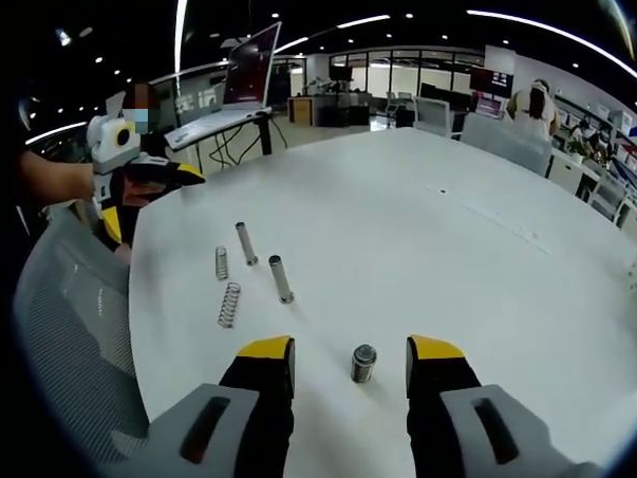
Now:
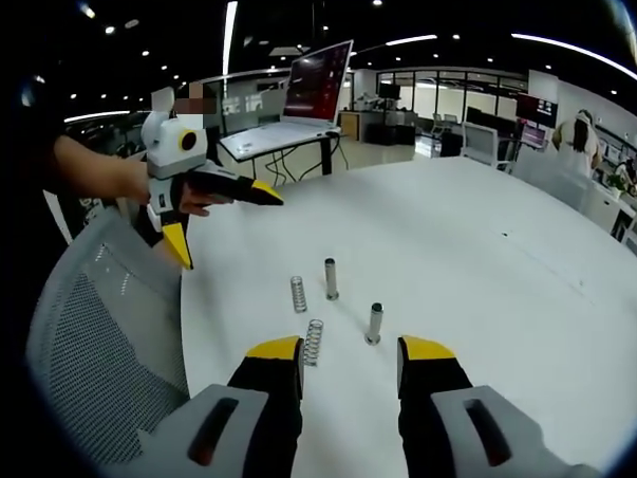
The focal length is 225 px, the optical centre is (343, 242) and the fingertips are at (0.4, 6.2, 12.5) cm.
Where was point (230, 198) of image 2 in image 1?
[163, 184]
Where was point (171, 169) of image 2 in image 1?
[111, 164]
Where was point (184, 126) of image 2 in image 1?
[120, 124]
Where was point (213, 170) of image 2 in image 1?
[146, 160]
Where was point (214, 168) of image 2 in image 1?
[147, 158]
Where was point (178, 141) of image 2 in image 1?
[114, 138]
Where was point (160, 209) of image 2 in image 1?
[101, 198]
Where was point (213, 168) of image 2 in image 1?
[147, 159]
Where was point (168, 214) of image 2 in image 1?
[107, 201]
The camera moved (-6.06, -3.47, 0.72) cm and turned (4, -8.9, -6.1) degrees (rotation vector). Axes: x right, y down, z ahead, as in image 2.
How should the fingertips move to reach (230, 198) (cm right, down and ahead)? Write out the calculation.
Same point in image 1: (163, 184)
Lens distortion: too large to triangulate
Estimated depth ≈ 26.8 cm
Right of the camera ≈ -15.0 cm
Down from the camera ≈ -5.9 cm
Offset = (right, down, depth) − fingertips = (-15.0, -5.9, 26.8) − (0.4, 6.2, 12.5) = (-15.4, -12.1, 14.3) cm
Would closing now pinch that exact spot? no
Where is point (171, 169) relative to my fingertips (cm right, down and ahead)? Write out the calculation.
Same point in image 1: (111, 164)
Lens distortion: too large to triangulate
Estimated depth ≈ 19.1 cm
Right of the camera ≈ -19.6 cm
Down from the camera ≈ -8.3 cm
Offset = (right, down, depth) − fingertips = (-19.6, -8.3, 19.1) − (0.4, 6.2, 12.5) = (-20.0, -14.5, 6.6) cm
Would closing now pinch that exact spot? no
